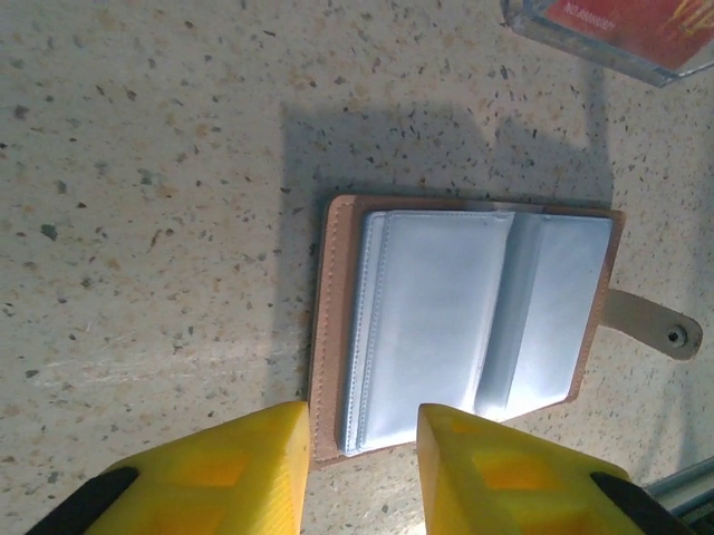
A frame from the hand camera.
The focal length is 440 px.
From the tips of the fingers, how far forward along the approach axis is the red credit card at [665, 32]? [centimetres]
12.8 centimetres.
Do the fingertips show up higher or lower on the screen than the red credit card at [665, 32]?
Lower.
